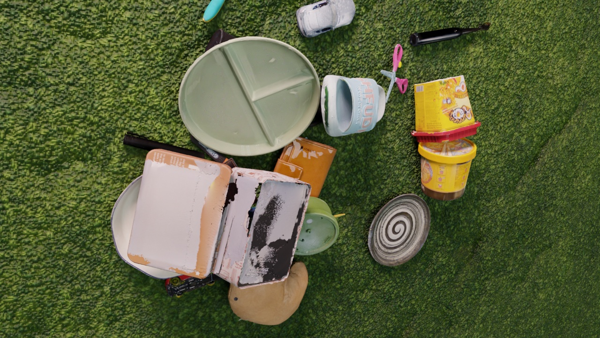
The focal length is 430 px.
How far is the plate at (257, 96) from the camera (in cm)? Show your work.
Edge pixels: (177, 97), (319, 97)
Actual size across the line of sight ≈ 23.1 cm
Size in pixels = 319 − 177 = 142 px
Depth = focal length × actual size / size in pixels = 430 × 23.1 / 142 = 70.0 cm
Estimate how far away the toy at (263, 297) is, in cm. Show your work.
Edge pixels: (230, 307), (308, 280)
Actual size across the line of sight ≈ 15.6 cm
Size in pixels = √((308 − 230)² + (307 − 280)²) = 83 px
Depth = focal length × actual size / size in pixels = 430 × 15.6 / 83 = 80.8 cm
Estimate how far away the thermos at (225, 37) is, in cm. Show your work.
Edge pixels: (211, 36), (321, 117)
Actual size across the line of sight ≈ 23.6 cm
Size in pixels = √((321 − 211)² + (117 − 36)²) = 137 px
Depth = focal length × actual size / size in pixels = 430 × 23.6 / 137 = 74.1 cm
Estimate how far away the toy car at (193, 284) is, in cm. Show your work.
Edge pixels: (165, 290), (216, 276)
Actual size across the line of sight ≈ 9.6 cm
Size in pixels = √((216 − 165)² + (290 − 276)²) = 53 px
Depth = focal length × actual size / size in pixels = 430 × 9.6 / 53 = 77.9 cm
